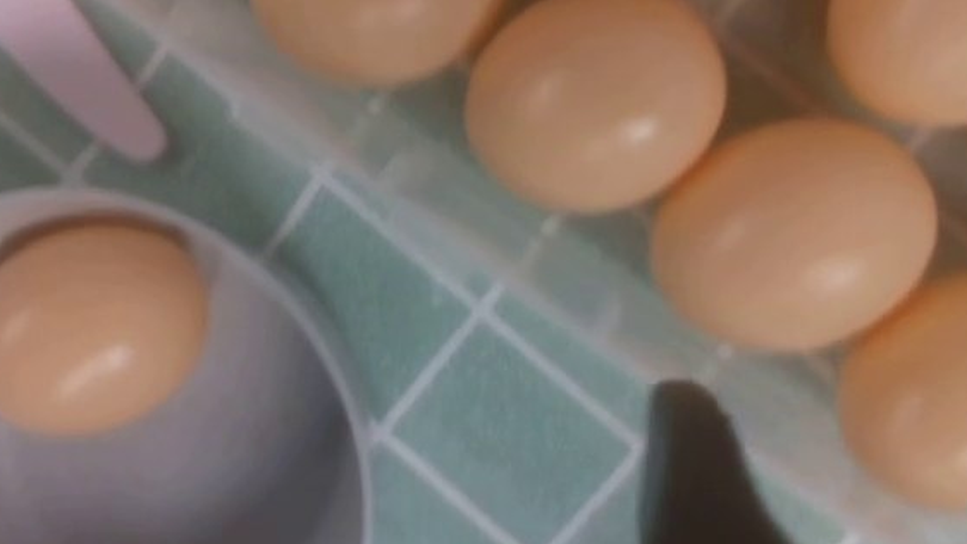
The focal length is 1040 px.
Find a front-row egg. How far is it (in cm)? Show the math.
Location: (924, 384)
Opposite edges: (930, 281), (930, 506)
Apparent span = 506 - 281 = 225 px
Actual span: about 4.3 cm
Depth = focal length * actual span / apparent span = 1040 * 4.3 / 225 = 19.9 cm
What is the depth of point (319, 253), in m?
0.247
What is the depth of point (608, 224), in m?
0.234
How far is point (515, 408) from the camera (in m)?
0.244
